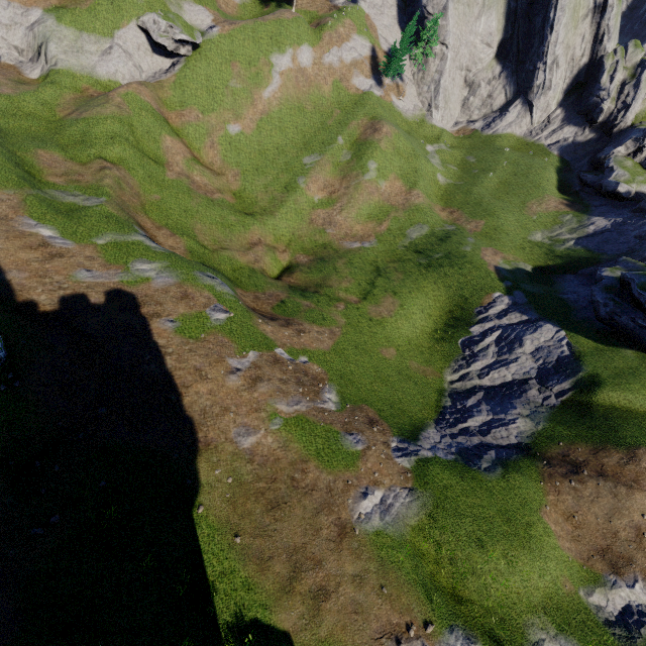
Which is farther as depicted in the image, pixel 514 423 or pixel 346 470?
pixel 514 423

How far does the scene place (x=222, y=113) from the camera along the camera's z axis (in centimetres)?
4503

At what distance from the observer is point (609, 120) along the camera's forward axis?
177ft

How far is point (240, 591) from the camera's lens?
534 inches

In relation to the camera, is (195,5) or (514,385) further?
(195,5)

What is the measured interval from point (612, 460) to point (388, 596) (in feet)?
62.9

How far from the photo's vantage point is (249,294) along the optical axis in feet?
107

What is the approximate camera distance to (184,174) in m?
39.3

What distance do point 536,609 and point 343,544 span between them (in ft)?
34.7

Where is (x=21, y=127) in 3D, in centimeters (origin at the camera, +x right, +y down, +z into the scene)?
(-3058, -1982, 3278)

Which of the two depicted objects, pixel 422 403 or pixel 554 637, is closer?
pixel 554 637

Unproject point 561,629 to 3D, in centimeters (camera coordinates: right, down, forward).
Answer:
(1185, 1520, 1603)

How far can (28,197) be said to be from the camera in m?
25.2

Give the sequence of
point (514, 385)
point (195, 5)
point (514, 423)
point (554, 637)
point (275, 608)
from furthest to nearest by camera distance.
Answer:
point (195, 5)
point (514, 385)
point (514, 423)
point (554, 637)
point (275, 608)

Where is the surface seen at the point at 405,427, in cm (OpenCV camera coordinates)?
(636, 807, 2495)

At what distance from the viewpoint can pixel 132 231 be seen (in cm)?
2736

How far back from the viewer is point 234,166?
44.5 metres

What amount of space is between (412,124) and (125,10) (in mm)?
44999

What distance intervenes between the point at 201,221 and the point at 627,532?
44.0m

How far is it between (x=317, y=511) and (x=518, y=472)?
1432cm

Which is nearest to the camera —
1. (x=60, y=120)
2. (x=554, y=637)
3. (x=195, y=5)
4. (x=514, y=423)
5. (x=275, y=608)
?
(x=275, y=608)

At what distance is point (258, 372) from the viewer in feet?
72.6

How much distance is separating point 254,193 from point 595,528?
46.9 metres
